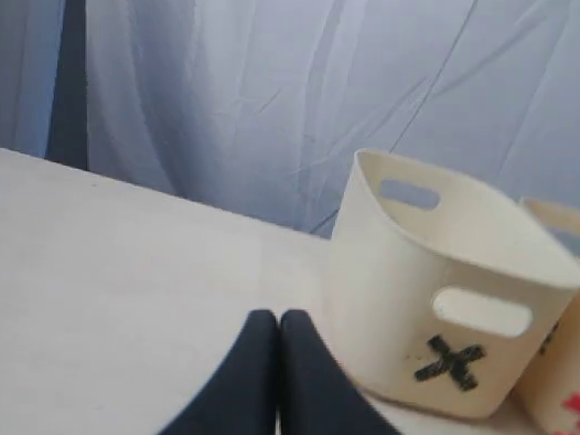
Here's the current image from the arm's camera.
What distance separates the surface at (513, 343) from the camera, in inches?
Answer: That's 17.1 in.
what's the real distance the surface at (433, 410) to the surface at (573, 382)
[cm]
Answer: Estimated: 11.8 cm.
